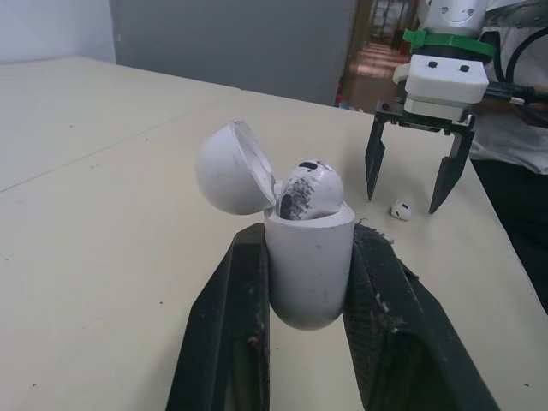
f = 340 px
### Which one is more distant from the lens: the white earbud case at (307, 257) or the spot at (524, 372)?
It's the spot at (524, 372).

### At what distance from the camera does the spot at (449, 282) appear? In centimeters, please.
22.1 centimeters or so.

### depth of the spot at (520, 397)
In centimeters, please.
The camera is 15.7 centimeters from the spot at (520, 397).

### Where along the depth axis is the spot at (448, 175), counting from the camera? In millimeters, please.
259 millimeters, roughly.

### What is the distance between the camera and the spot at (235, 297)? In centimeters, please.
Around 6.3 centimeters.

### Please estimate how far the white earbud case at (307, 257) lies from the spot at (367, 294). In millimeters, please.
Straight line: 14 millimeters.

